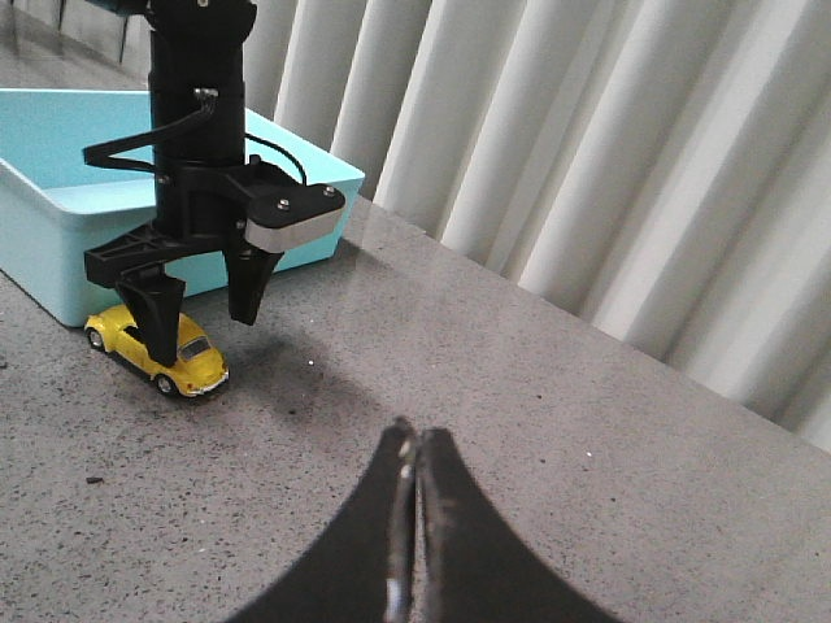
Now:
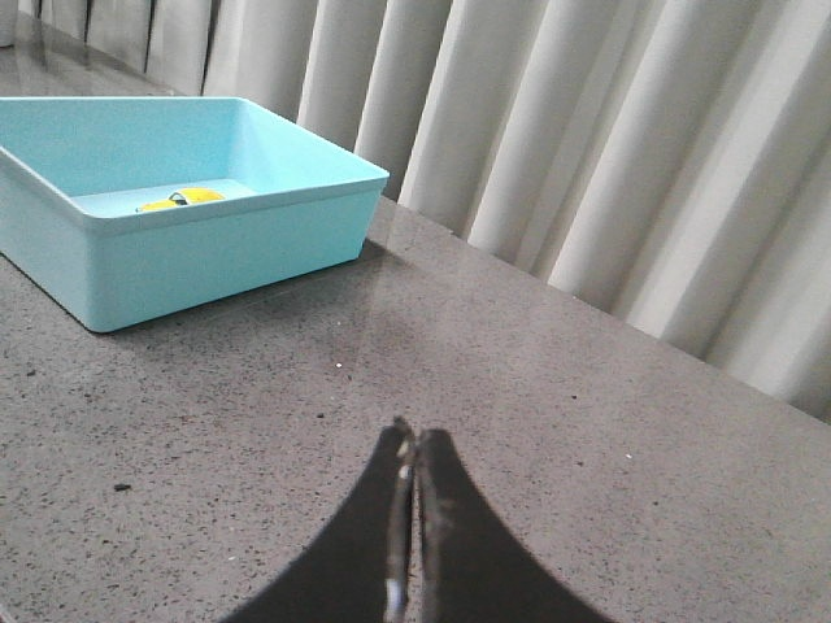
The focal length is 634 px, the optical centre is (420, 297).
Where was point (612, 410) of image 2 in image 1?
[575, 410]
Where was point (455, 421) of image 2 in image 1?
[423, 419]
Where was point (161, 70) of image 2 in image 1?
[137, 61]
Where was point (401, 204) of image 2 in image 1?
[376, 203]
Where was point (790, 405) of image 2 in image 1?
[744, 407]
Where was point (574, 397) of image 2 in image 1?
[539, 397]
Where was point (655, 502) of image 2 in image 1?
[612, 499]
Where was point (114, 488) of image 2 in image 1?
[87, 481]
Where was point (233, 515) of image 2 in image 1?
[204, 508]
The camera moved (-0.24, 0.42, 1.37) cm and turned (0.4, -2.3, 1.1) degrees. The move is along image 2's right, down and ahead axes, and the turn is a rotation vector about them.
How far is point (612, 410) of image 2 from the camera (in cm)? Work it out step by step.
Same point in image 1: (575, 410)
Lens distortion: small
Without the rotation = (575, 410) rotated by (-0.4, 2.3, -1.1) degrees = (605, 413)
Disparity in x = 605 - 612 = -7 px, too small to triangulate
Depth by eye ≈ 57.1 cm
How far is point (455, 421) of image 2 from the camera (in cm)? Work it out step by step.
Same point in image 1: (423, 419)
Lens distortion: small
Without the rotation = (423, 419) rotated by (-0.4, 2.3, -1.1) degrees = (451, 423)
Disparity in x = 451 - 455 = -4 px, too small to triangulate
Depth by eye ≈ 50.1 cm
